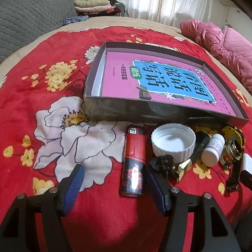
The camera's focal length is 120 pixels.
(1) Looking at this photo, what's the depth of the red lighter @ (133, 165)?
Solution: Around 0.113 m
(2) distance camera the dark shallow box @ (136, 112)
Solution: Around 0.130 m
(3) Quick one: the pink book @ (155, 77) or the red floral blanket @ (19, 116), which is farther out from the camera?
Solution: The pink book
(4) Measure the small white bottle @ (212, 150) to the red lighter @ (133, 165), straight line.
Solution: Around 0.101 m
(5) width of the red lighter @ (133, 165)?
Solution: Around 0.023 m
